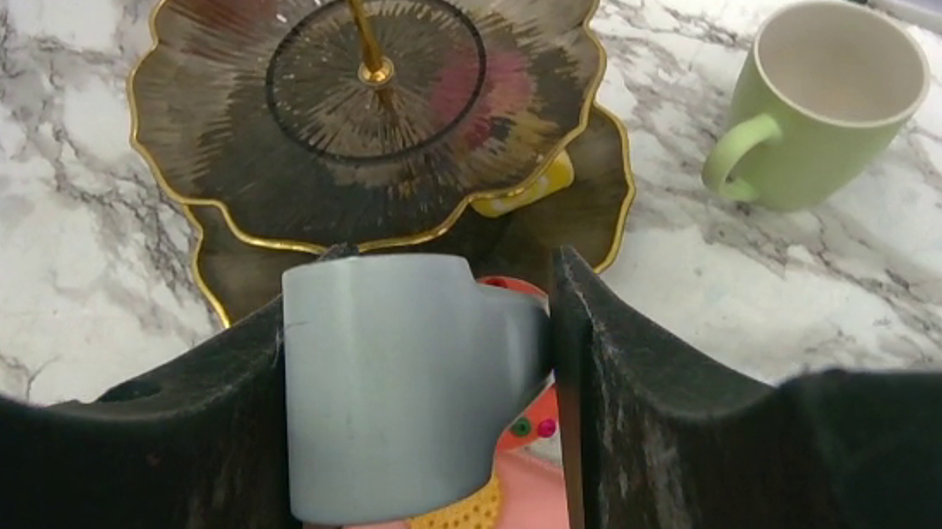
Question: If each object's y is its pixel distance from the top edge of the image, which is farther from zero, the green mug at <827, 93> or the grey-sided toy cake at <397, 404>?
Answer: the grey-sided toy cake

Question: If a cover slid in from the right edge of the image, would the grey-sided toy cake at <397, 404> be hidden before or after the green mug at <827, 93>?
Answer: after

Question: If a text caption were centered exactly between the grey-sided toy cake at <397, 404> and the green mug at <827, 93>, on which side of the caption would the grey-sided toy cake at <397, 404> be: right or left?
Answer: left

